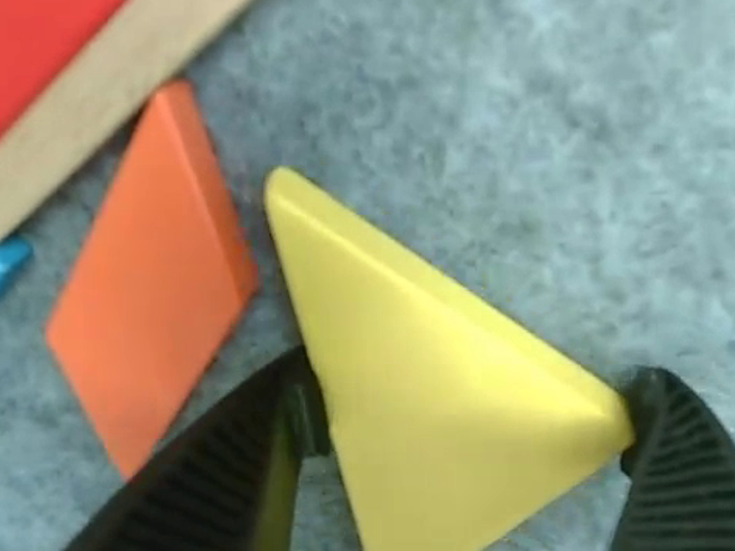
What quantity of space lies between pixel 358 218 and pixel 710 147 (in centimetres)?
5.0

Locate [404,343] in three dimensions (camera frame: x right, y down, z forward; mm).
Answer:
(5, 10, 104)

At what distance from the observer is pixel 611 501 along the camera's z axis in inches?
5.09

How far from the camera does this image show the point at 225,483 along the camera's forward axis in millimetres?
92

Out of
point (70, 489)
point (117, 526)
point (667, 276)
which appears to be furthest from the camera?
point (70, 489)

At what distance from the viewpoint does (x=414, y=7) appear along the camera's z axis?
0.089 m

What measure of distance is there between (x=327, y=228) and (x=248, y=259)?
0.019m

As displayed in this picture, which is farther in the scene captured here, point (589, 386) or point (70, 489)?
point (70, 489)

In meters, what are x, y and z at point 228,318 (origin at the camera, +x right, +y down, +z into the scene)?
(-0.021, 0.006, 0.109)

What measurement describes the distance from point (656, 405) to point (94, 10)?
0.302 ft

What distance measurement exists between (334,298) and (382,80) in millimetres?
32

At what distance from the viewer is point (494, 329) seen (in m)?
0.102

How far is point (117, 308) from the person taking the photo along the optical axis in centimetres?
11.1

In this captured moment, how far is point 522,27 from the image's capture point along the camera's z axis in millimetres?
89

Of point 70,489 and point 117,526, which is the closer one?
point 117,526

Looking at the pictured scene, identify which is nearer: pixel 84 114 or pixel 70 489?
pixel 84 114

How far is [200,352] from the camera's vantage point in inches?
4.46

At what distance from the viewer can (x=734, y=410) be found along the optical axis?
0.376 ft

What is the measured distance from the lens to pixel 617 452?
0.106 meters

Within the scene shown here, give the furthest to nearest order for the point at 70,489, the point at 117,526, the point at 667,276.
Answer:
the point at 70,489 → the point at 667,276 → the point at 117,526

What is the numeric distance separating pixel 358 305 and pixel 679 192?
0.158 feet

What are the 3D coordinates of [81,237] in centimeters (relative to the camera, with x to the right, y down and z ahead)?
(-4.6, -0.6, 11.6)
